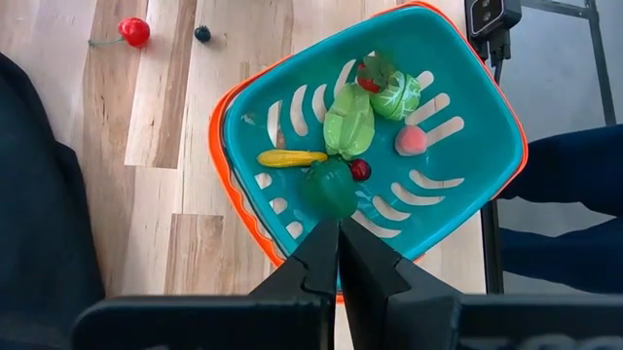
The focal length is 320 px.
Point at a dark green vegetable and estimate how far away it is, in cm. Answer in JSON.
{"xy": [329, 187], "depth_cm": 26.6}
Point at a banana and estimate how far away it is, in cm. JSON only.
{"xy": [290, 158], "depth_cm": 29.5}
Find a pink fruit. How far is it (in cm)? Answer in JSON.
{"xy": [411, 139], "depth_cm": 31.3}
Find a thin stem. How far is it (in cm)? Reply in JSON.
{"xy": [131, 31], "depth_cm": 27.9}
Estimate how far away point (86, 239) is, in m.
0.238
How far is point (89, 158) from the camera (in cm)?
26.8
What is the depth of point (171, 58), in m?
0.299
